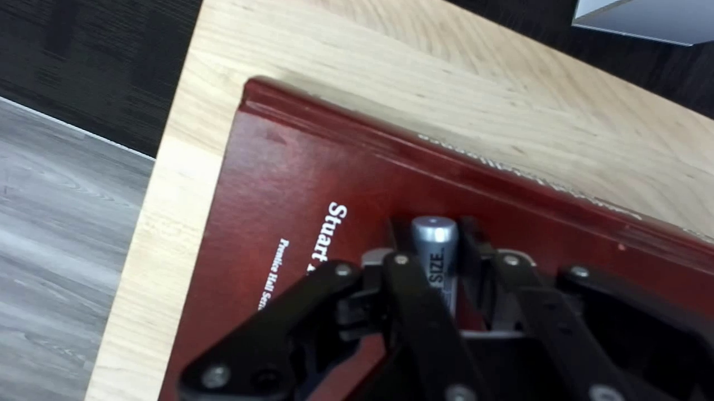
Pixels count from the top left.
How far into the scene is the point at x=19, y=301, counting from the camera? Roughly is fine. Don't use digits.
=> forty-seven inches
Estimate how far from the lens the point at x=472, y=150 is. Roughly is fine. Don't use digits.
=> eight inches
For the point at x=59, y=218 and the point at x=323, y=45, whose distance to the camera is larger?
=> the point at x=59, y=218
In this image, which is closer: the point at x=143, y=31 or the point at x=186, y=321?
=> the point at x=186, y=321
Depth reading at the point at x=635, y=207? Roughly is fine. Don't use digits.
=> eight inches
